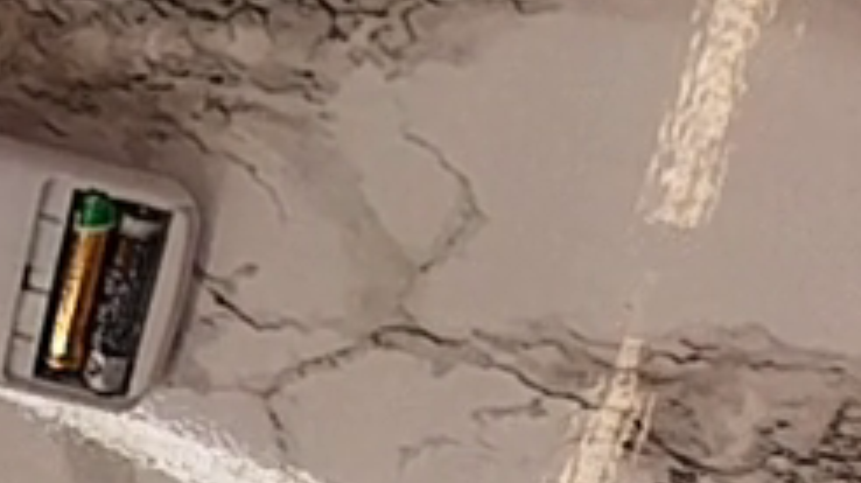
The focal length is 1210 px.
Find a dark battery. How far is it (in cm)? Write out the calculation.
Position in the image: (134, 257)
Edges: (103, 393), (143, 212)
Span in the image = √((143 - 103)² + (393 - 212)²) = 185 px
Physical span ≈ 4.2 cm
Distance = focal length × physical span / span in the image = 1210 × 4.2 / 185 = 27.5 cm
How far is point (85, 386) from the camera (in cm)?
25.6
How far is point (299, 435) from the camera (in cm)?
26.1
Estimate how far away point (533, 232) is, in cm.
24.3
